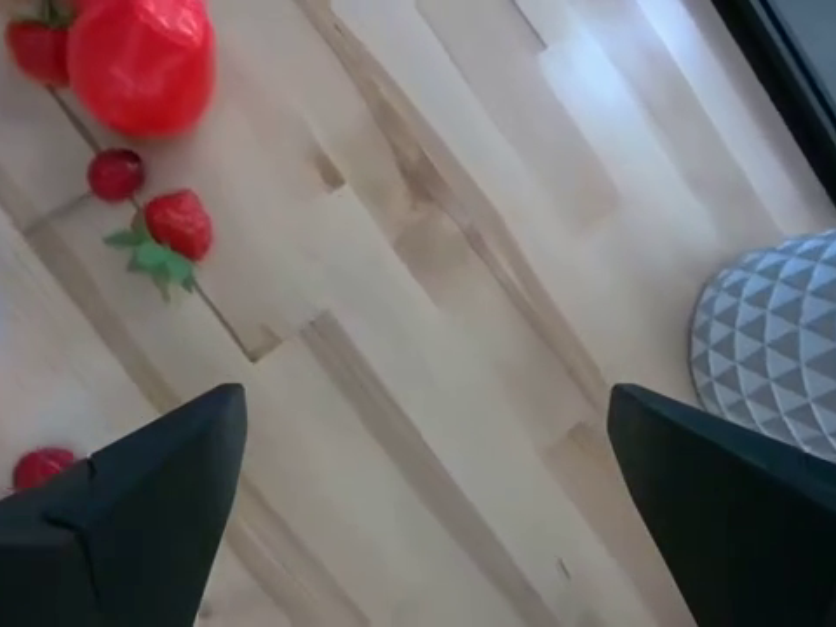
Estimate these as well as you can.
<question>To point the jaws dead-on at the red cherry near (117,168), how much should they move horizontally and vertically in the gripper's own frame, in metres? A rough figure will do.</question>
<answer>0.12 m to the left / 0.03 m up</answer>
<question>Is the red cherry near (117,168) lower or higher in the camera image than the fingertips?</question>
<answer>higher</answer>
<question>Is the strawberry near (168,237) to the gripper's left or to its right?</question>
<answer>left</answer>
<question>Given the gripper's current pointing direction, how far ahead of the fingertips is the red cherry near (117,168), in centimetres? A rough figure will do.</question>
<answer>14 cm</answer>
